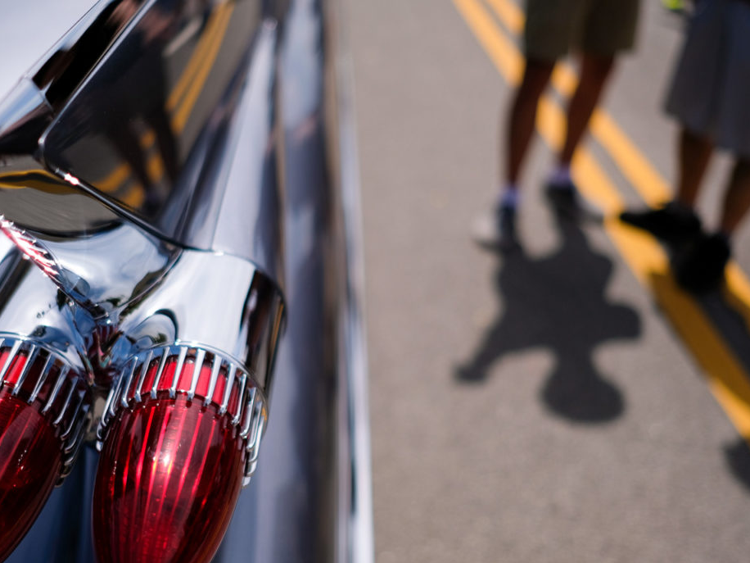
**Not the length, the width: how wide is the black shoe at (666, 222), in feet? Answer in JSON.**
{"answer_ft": 0.4}

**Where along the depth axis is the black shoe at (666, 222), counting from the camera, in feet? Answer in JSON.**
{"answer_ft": 9.0}

